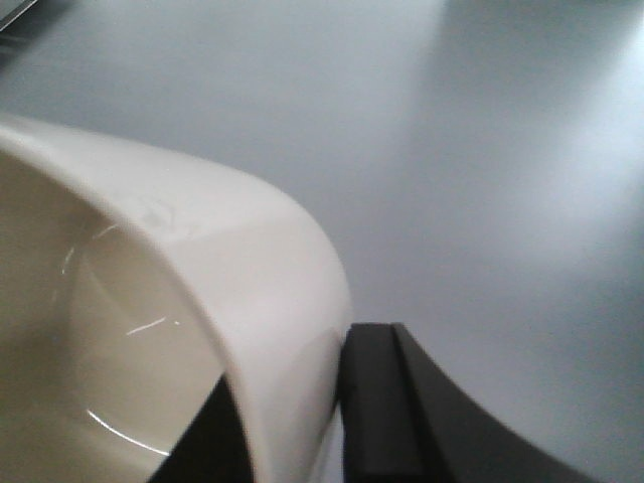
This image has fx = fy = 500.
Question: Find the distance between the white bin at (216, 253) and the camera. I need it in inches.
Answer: It's roughly 3.4 inches from the lens.

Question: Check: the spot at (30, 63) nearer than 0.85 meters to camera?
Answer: No

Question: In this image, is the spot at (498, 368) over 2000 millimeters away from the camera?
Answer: No

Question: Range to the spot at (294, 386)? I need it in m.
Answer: Roughly 0.087 meters.

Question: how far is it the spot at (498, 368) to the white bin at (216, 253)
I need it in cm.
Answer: Close to 114.2 centimeters.

